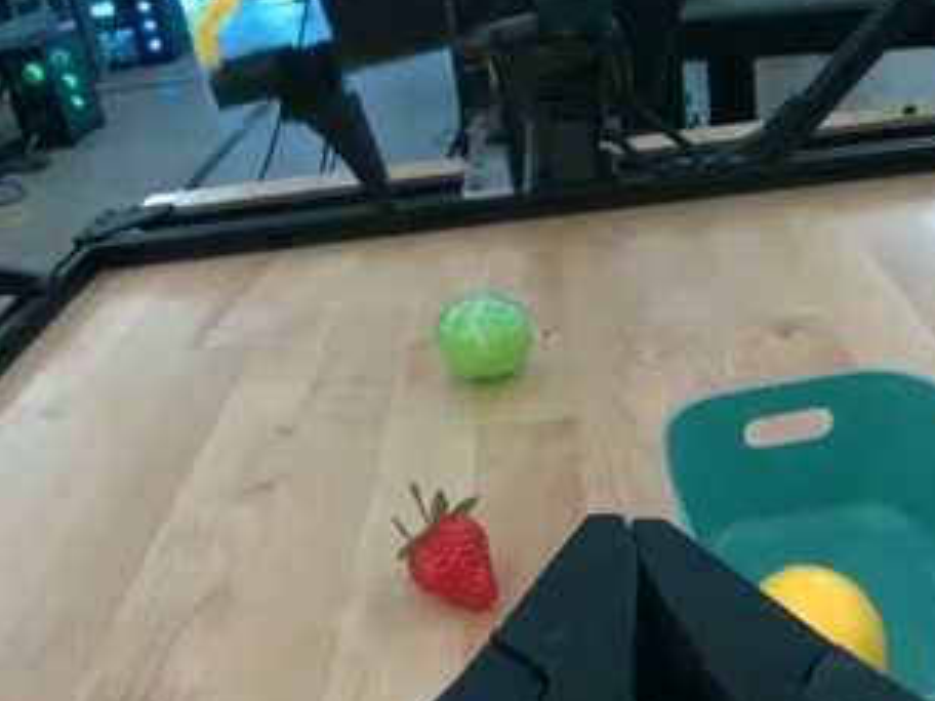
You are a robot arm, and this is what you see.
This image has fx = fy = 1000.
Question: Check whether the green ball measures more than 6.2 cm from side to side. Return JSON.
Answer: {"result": false}

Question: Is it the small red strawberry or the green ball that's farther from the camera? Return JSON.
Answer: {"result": "green ball"}

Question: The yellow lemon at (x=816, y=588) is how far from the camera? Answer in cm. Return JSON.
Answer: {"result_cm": 29.9}

